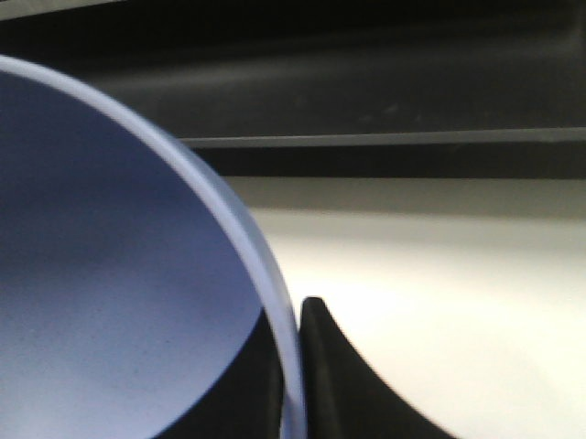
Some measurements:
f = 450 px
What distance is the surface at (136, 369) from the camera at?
15 cm
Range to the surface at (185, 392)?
15 cm
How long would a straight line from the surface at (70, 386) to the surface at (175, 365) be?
4 cm
